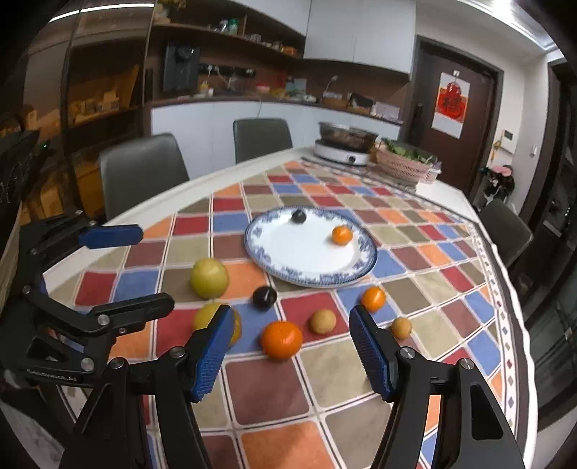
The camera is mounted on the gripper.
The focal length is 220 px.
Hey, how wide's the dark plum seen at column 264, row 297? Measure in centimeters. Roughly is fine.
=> About 3 centimeters across.
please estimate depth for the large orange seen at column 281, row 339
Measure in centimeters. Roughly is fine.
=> Its depth is about 19 centimeters.
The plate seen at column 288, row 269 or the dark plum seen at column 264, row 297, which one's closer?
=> the dark plum
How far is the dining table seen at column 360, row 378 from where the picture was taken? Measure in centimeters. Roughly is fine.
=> It's 19 centimeters away.
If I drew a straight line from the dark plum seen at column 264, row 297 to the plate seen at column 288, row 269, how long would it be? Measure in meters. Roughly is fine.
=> About 0.07 meters.
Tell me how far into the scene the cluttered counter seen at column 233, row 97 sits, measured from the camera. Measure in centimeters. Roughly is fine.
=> 107 centimeters or so.
